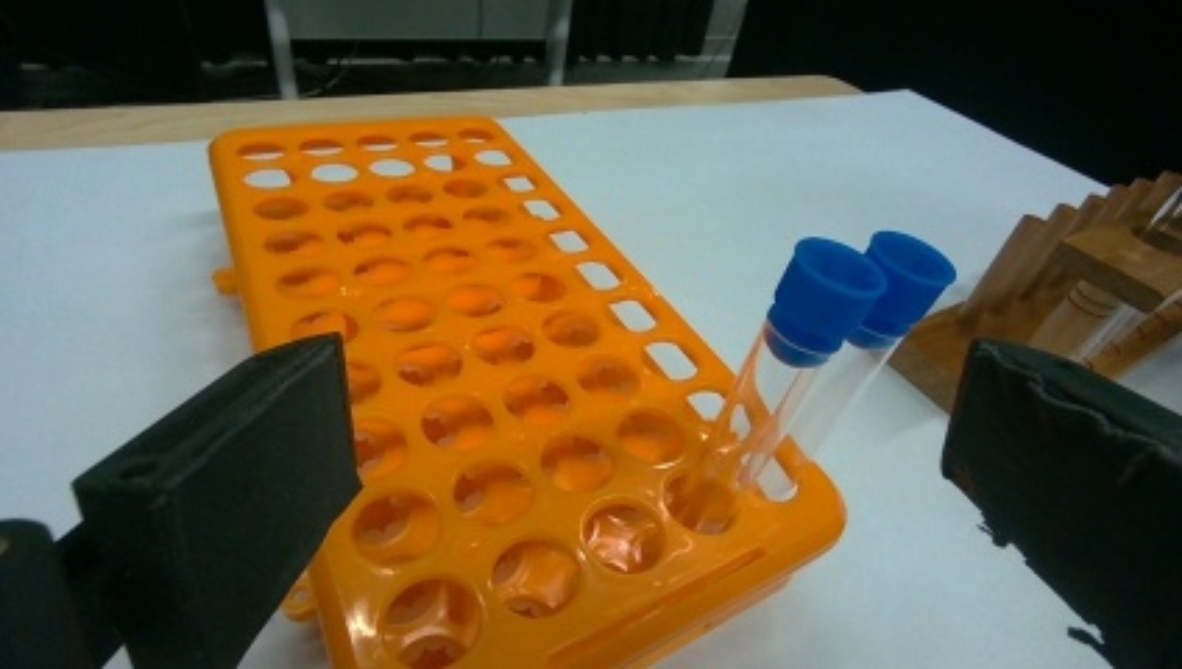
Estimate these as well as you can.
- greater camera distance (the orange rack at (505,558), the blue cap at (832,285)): The orange rack.
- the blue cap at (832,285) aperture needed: 14 millimetres.
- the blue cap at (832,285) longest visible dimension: 22 millimetres.
